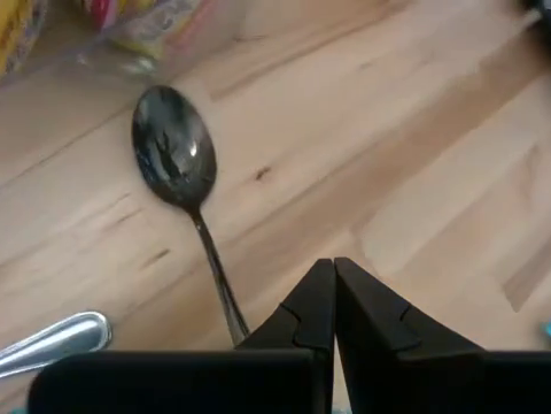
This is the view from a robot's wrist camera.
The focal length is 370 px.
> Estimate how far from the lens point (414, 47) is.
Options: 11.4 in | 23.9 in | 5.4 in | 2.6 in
11.4 in
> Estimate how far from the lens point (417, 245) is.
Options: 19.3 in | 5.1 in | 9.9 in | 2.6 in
9.9 in
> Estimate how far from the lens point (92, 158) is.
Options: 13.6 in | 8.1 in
8.1 in
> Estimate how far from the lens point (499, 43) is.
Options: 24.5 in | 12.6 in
12.6 in
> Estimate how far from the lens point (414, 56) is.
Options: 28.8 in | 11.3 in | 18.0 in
11.3 in
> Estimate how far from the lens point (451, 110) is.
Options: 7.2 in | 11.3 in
11.3 in
